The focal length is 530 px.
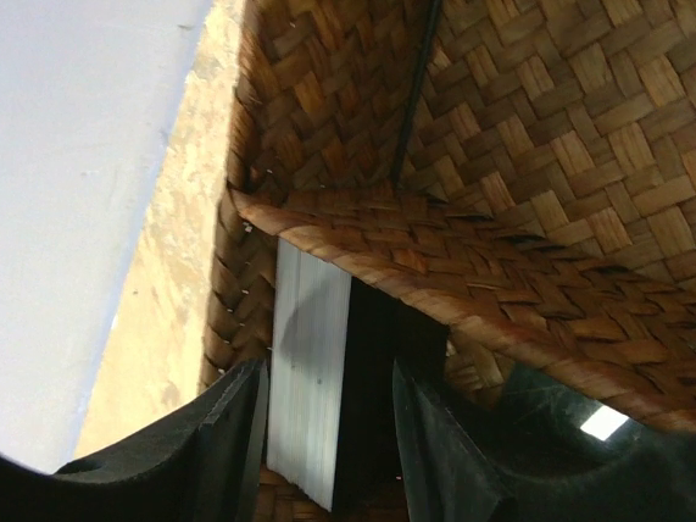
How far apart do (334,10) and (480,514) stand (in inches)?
4.54

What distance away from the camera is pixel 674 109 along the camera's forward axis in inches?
5.17

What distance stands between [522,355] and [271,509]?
0.315 feet

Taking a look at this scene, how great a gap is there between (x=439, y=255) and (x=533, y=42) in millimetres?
75

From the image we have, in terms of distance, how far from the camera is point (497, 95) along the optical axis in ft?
0.518

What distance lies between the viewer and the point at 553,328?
3.78 inches

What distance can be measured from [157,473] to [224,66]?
0.651ft

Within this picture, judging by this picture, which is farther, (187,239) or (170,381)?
(170,381)

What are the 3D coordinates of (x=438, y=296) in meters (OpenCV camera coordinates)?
(0.016, 0.006, 0.096)

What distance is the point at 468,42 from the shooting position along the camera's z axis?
161 mm

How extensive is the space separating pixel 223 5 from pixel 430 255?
0.560 feet

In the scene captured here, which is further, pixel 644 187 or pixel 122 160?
pixel 122 160

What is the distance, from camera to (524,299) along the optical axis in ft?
0.346

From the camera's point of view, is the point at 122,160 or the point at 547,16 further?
the point at 122,160

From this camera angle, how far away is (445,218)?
0.153 meters

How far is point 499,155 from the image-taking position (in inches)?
6.32

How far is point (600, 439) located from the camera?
0.146 m

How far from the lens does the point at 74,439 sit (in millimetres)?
395

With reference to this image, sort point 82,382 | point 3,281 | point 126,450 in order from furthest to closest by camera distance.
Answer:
1. point 82,382
2. point 3,281
3. point 126,450

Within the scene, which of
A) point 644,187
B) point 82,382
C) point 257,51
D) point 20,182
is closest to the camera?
point 257,51

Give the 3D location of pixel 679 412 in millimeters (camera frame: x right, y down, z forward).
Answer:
(49, 22, 79)

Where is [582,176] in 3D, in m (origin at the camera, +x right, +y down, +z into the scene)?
(0.064, -0.023, 0.147)

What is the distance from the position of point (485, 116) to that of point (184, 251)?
0.556 ft
